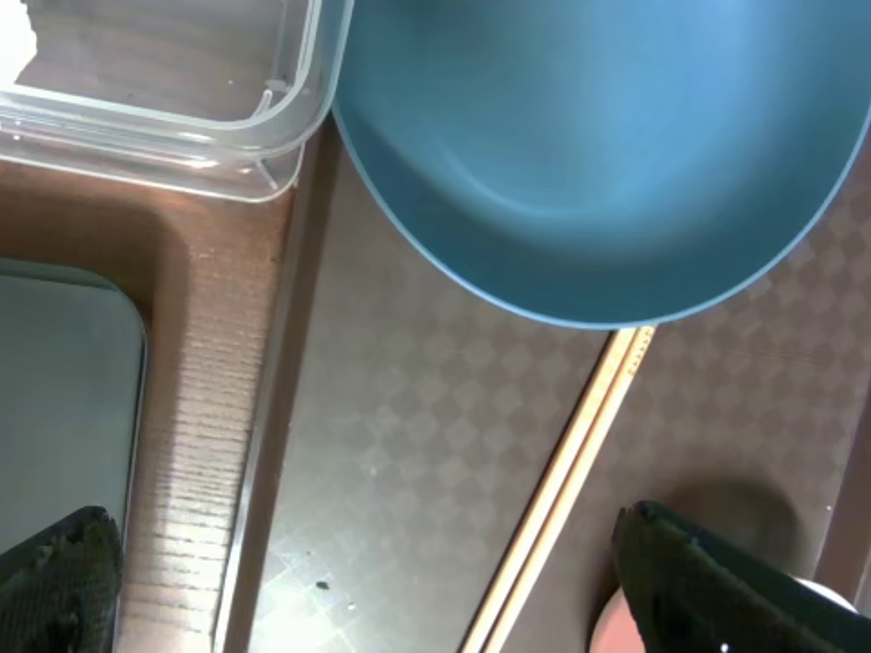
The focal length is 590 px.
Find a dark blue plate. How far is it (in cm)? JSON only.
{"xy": [614, 146], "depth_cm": 24.9}
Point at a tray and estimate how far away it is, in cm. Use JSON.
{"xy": [396, 418], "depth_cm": 25.1}
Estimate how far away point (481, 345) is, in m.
0.252
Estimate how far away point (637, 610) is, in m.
0.090
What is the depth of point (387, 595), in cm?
26.0
